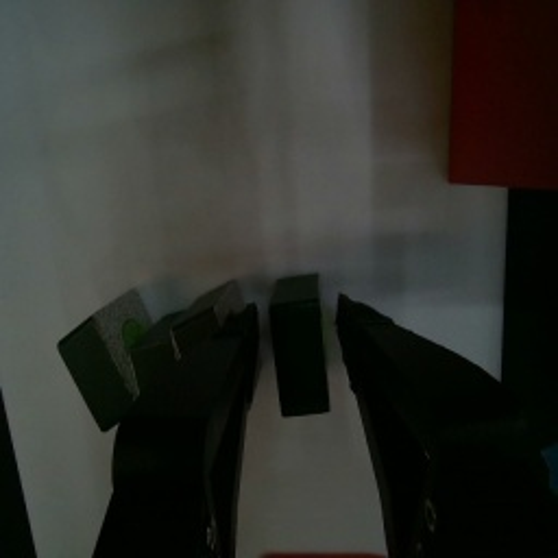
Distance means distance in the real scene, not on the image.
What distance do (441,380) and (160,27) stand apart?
0.155 metres

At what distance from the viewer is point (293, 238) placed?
0.160 meters

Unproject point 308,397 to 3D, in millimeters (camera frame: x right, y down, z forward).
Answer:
(10, 34, 132)

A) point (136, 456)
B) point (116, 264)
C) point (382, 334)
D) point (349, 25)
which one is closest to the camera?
point (136, 456)

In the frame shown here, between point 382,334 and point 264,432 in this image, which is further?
point 264,432

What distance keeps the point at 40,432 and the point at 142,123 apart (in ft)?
0.492

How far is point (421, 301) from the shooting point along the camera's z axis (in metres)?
0.158

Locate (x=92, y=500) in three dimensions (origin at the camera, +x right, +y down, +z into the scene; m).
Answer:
(-0.114, 0.099, 0.203)

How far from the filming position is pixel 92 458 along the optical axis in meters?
0.198

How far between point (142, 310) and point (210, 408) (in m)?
0.108

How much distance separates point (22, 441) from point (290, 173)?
0.198 m

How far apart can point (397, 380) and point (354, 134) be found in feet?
0.296

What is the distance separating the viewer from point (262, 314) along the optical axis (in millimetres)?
166

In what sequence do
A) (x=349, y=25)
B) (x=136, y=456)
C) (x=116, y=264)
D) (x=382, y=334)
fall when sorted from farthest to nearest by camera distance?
(x=116, y=264) > (x=349, y=25) > (x=382, y=334) > (x=136, y=456)

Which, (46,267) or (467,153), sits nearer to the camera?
(467,153)

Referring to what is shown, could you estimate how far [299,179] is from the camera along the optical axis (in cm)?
15.5

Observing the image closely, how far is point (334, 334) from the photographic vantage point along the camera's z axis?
16.4cm

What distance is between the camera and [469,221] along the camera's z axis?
14.9 centimetres

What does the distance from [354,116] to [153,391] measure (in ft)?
0.380

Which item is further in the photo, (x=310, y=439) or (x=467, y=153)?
(x=310, y=439)

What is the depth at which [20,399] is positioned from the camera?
19.6 cm

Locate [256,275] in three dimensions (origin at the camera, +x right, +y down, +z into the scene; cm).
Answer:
(-1.2, -0.1, 16.5)

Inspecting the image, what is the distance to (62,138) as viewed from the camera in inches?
6.52
